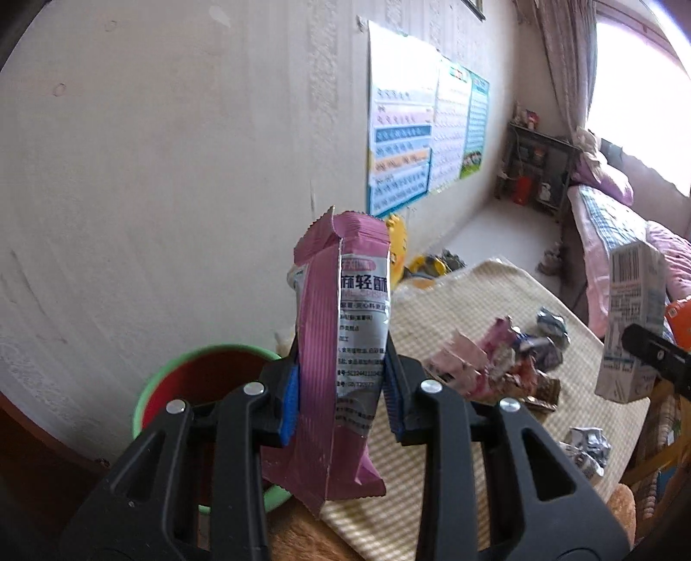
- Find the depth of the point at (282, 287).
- Maybe 62.0 cm.
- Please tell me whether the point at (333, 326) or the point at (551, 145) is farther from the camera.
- I'd go with the point at (551, 145).
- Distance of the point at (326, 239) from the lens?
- Looks like 13.2 cm.
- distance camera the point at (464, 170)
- It's about 122.9 cm away.
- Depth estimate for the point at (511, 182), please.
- Its depth is about 201.7 cm.
